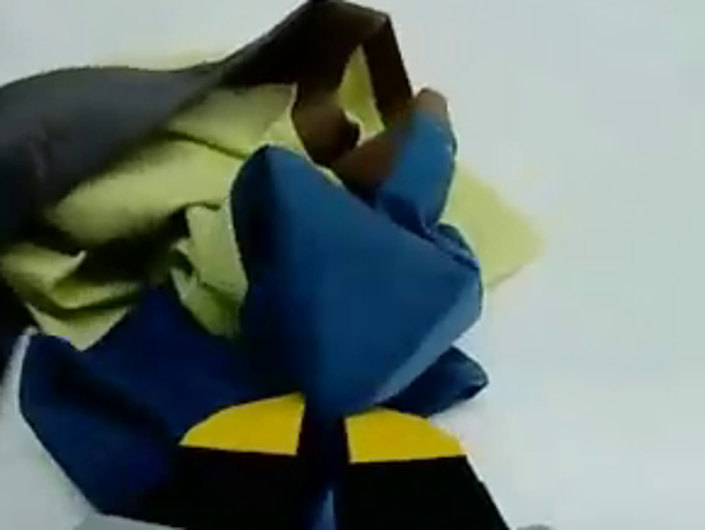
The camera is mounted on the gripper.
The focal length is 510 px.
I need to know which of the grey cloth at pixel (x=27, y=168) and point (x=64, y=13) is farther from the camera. point (x=64, y=13)
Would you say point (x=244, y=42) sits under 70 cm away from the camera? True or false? True.
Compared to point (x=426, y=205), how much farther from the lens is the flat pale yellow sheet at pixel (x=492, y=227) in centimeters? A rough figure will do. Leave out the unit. 6
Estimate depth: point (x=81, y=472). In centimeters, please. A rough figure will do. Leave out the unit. 14
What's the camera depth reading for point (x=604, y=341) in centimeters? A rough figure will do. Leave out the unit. 19
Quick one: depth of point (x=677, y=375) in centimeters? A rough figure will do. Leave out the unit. 19
